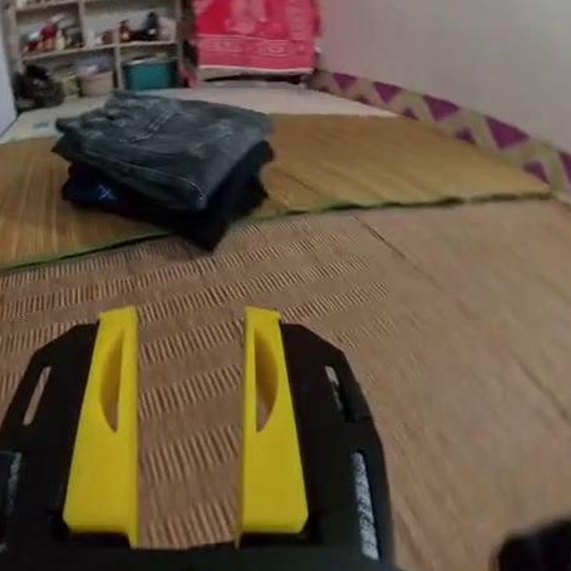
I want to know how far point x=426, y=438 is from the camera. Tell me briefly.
About 36.6 centimeters from the camera.
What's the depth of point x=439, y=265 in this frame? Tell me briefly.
Close to 66.0 centimeters.
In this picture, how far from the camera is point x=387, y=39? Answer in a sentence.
Its depth is about 202.7 centimeters.
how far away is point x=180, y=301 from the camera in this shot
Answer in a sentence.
It's roughly 47.3 centimeters from the lens.
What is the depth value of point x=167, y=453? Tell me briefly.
Roughly 30.0 centimeters from the viewpoint.
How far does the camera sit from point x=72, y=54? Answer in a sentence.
Point x=72, y=54 sits about 205.0 centimeters away.
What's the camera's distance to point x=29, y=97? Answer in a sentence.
Its depth is about 175.1 centimeters.
